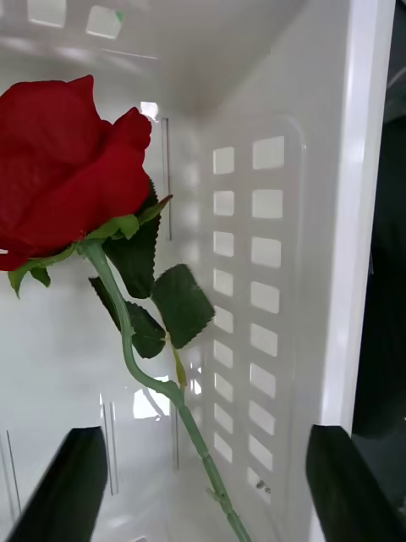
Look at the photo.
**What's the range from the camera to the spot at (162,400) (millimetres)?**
232 mm

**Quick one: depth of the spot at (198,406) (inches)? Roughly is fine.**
10 in

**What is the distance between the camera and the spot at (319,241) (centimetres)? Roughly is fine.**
14 cm

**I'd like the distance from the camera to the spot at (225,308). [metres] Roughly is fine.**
0.21 m

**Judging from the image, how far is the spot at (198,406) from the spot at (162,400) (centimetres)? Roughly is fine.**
3 cm

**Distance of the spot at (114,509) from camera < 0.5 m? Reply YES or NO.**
YES

